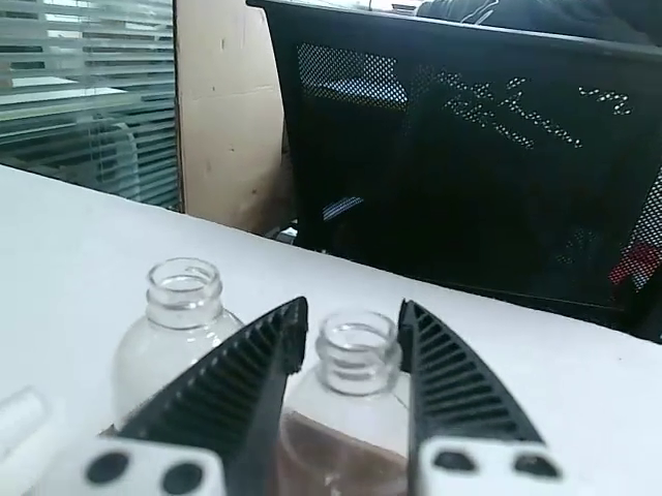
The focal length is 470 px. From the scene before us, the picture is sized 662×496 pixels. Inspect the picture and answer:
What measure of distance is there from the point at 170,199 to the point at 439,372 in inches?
41.39

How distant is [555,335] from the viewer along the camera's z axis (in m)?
0.340

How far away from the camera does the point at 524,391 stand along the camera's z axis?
0.282 metres

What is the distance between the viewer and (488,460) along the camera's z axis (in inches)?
2.90

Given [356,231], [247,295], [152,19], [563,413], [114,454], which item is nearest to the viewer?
[114,454]

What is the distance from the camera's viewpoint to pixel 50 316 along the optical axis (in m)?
0.330

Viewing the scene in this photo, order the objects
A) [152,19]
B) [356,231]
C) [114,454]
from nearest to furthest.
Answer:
[114,454] < [356,231] < [152,19]

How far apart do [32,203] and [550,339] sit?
1.725ft

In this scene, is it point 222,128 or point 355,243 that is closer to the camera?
point 355,243

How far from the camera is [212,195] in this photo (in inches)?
45.36

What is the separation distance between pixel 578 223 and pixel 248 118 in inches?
35.69

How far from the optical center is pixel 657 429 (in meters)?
0.259

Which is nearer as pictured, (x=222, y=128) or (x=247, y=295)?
(x=247, y=295)

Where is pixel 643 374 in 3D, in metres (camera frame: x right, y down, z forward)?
(0.206, 0.085, 0.303)

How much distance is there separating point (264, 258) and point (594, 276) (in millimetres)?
320

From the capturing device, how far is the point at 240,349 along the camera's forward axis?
0.355 ft

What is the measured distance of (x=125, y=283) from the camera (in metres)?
0.373

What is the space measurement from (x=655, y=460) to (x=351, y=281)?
0.229 metres

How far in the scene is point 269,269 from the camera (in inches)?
16.01

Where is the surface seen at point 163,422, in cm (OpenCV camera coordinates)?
(-2.8, 3.2, 8.4)

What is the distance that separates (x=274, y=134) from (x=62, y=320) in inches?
40.72

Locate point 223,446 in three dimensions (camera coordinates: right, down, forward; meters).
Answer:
(-0.018, 0.036, 0.082)
